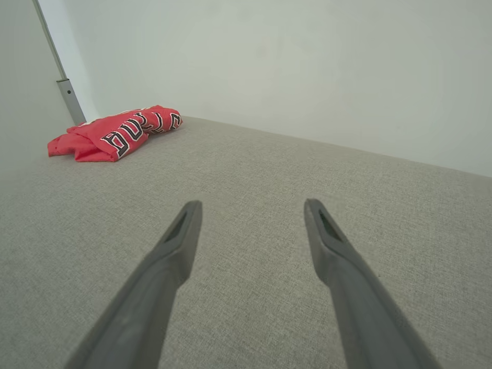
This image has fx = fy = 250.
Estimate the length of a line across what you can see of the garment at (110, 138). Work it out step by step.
True span ≈ 23.6 cm
Endpoints: (48, 156), (181, 119)
Span in pixels = √((181 − 48)² + (156 − 119)²) = 138 px
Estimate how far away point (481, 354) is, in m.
0.146
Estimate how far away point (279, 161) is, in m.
0.348
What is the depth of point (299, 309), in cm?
17.7
